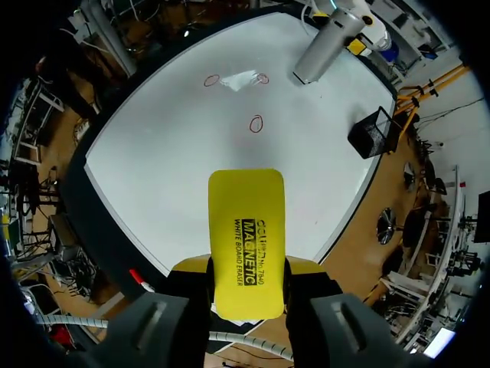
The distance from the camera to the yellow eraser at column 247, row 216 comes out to 9.0cm.
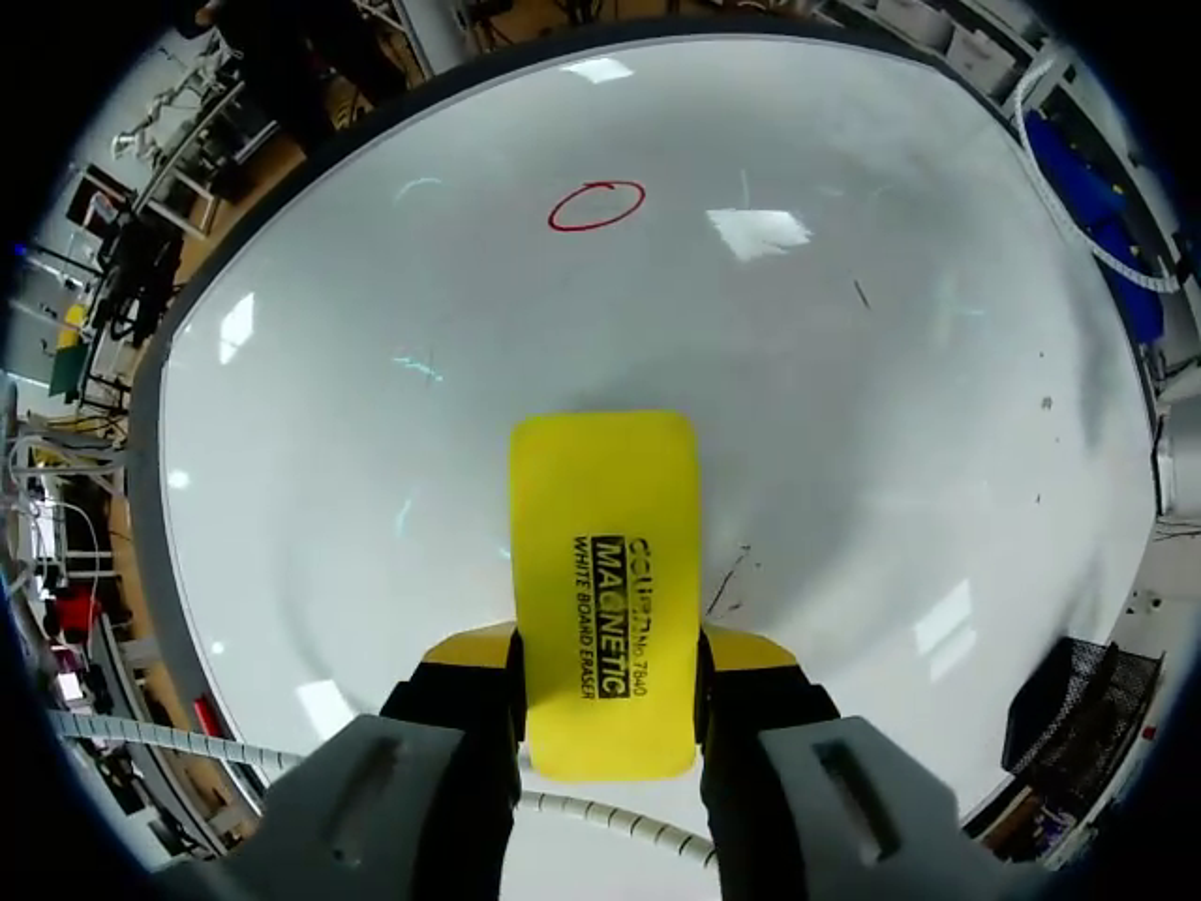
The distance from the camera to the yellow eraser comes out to 9.5cm.
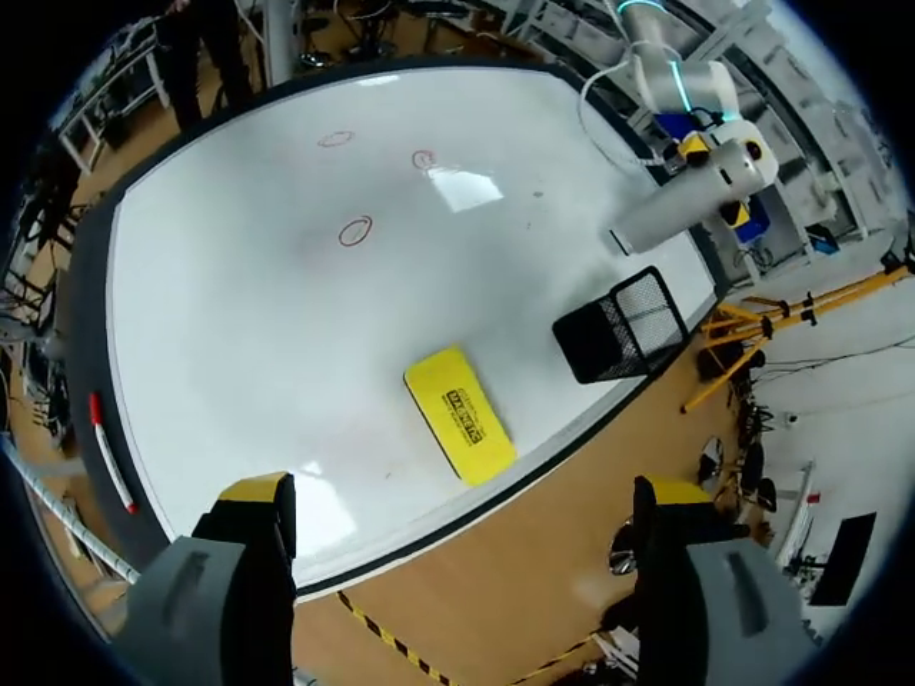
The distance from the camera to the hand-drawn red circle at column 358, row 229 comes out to 26.3cm.
